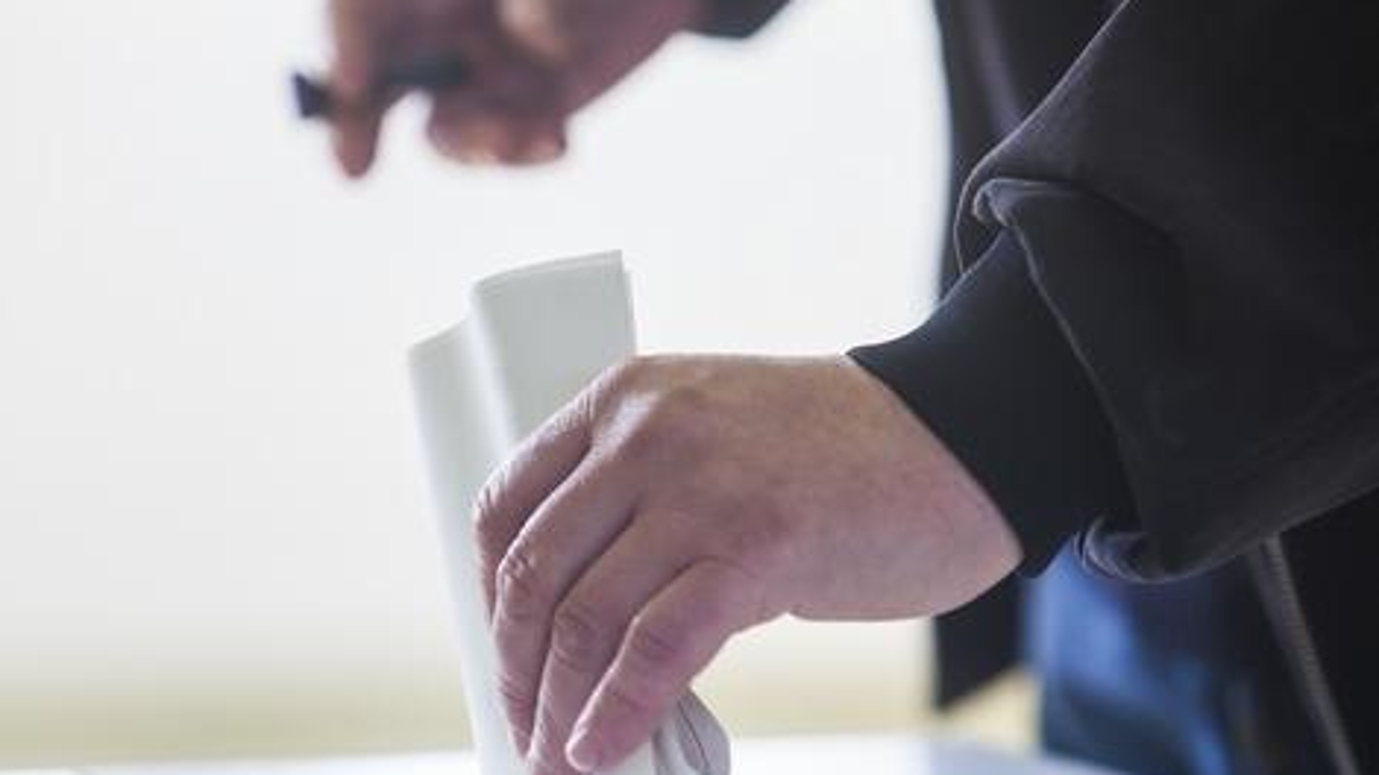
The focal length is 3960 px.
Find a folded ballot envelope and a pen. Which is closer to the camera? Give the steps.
Folded ballot envelope: at (462, 453), depth ≈ 123.7 cm
Pen: at (385, 83), depth ≈ 145.9 cm
Depths: 123.7 < 145.9
Closer: folded ballot envelope
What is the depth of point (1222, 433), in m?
1.149
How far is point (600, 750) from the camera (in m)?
1.143
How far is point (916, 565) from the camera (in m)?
1.164
